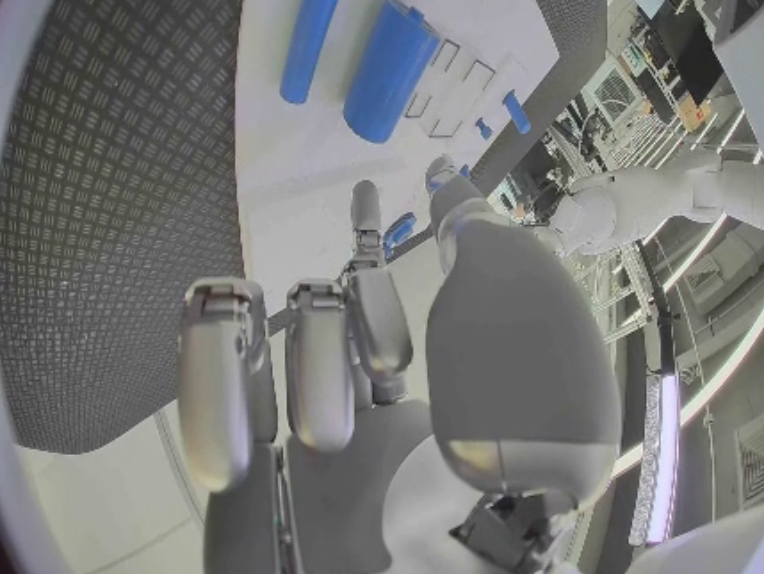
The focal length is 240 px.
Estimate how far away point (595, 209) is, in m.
0.338
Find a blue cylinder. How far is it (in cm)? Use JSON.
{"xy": [399, 47], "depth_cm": 9.9}
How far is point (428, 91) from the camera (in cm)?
15.8
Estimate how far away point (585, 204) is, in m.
0.347
